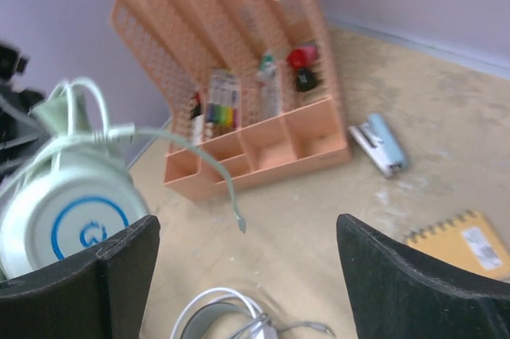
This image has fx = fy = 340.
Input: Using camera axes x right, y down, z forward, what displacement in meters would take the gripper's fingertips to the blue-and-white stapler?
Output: (0.188, -0.095, 0.371)
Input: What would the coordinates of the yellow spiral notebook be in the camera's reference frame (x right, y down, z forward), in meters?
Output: (0.260, 0.069, 0.414)
